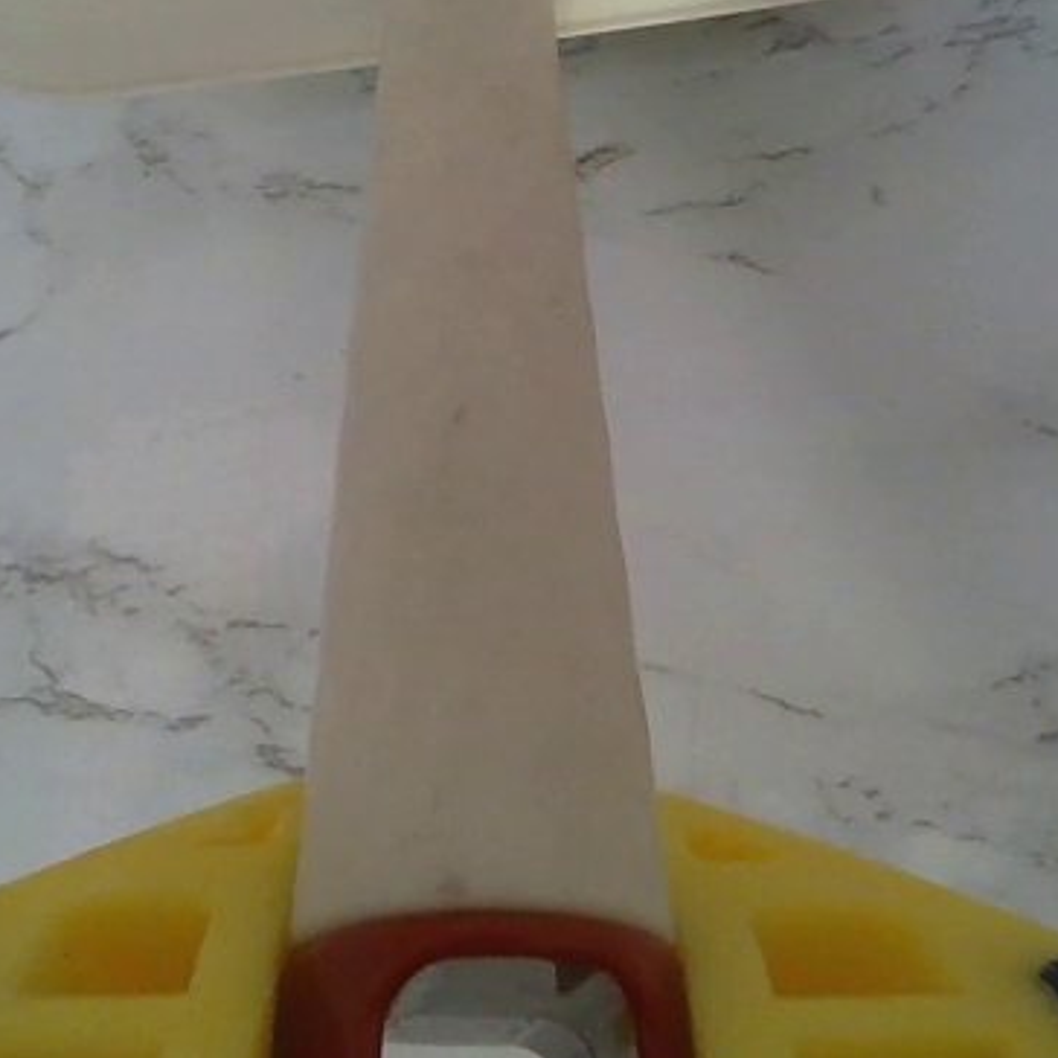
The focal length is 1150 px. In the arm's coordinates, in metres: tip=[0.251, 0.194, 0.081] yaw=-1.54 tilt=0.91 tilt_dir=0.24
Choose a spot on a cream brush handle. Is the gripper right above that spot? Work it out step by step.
Cream brush handle: at (469, 425)
Spot straight below the gripper: (489, 846)
Error right in the picture ~ 0.004 m
Error up in the picture ~ 0.029 m
Picture right, in the arm's axes = (cos(yaw), sin(yaw)) = (cos(-1.54), sin(-1.54)) = (0.031, -1.000)
Picture up, in the arm's axes = (-sin(yaw), cos(yaw)) = (1.000, 0.031)
Move = error right * picture right + error up * picture up = 0.004 * (0.031, -1.000) + 0.029 * (1.000, 0.031) = (0.029, -0.003) m
Target = tip + move = (0.251, 0.194) + (0.029, -0.003) = (0.280, 0.191) m
Distance to move = sqrt(0.029**2 + (-0.003)**2) = 0.029 m
Lined up (within 0.02 m)? 0.029 >= 0.02, so no
